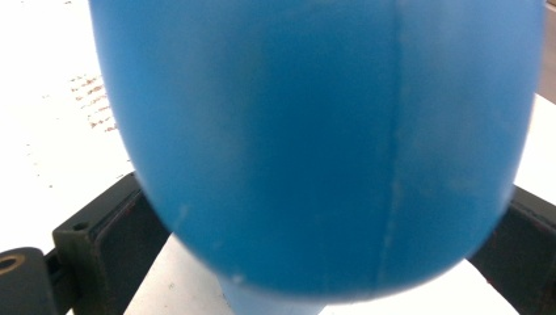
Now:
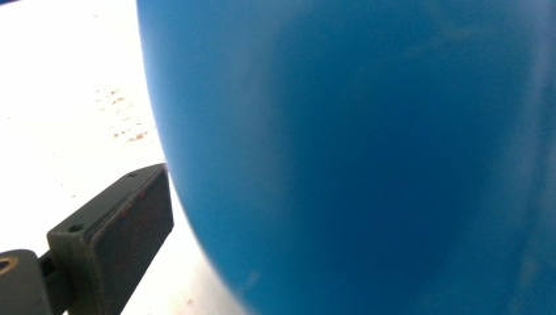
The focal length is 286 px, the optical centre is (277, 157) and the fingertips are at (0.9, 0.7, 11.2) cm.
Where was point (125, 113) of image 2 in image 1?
[102, 102]
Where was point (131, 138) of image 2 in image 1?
[110, 127]
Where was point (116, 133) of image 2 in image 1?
[93, 122]
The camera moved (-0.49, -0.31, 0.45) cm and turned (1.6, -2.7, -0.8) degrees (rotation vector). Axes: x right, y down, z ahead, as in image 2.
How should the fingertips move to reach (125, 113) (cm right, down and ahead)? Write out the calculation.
Match in image 1: (102, 102)
Lens distortion: small
Corrected for the turn = (102, 102) rotated by (-1.6, 2.7, 0.8) degrees = (122, 109)
Shift in y = 109 - 113 = -4 px, too small to triangulate
Depth ≈ 22.4 cm
Right of the camera = (x - centre x) · depth / focal length = (125 - 277) · 22.4 / 286 = -11.9 cm
Down from the camera = (y - centre y) · depth / focal length = (113 - 157) · 22.4 / 286 = -3.4 cm
From the fingertips = (right, down, depth) - fingertips = (-11.9, -3.4, 22.4) - (0.9, 0.7, 11.2) = (-12.8, -4.1, 11.2) cm
Between the fingers? no
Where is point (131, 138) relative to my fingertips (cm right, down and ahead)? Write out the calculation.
Match in image 1: (110, 127)
Lens distortion: small
Corrected for the turn = (110, 127) rotated by (-1.6, 2.7, 0.8) degrees = (128, 134)
Shift in y = 134 - 138 = -4 px, too small to triangulate
Depth ≈ 21.1 cm
Right of the camera = (x - centre x) · depth / focal length = (131 - 277) · 21.1 / 286 = -10.8 cm
Down from the camera = (y - centre y) · depth / focal length = (138 - 157) · 21.1 / 286 = -1.4 cm
From the fingertips = (right, down, depth) - fingertips = (-10.8, -1.4, 21.1) - (0.9, 0.7, 11.2) = (-11.7, -2.1, 9.9) cm
Between the fingers? no
